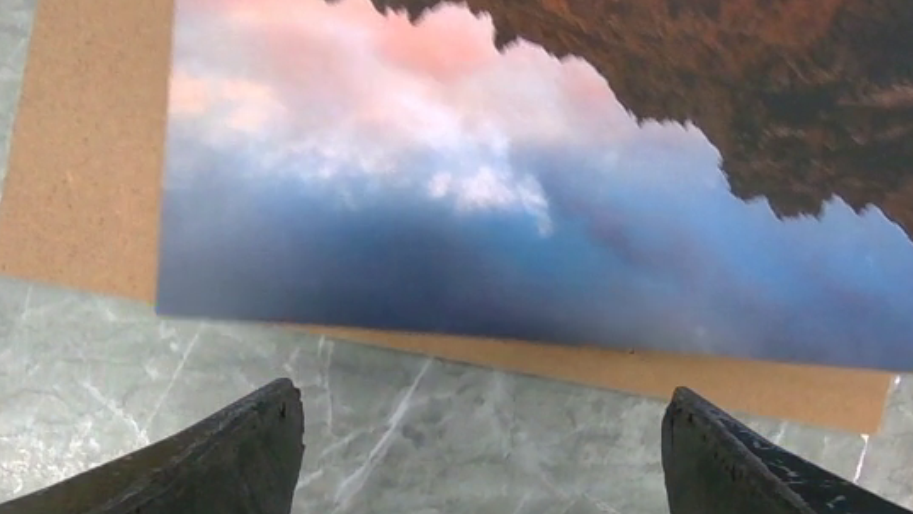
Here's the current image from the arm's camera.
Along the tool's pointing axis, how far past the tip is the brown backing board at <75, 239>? Approx. 6.4 centimeters.
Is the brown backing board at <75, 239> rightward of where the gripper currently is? no
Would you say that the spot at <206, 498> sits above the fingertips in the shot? No.
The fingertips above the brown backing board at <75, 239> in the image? No.
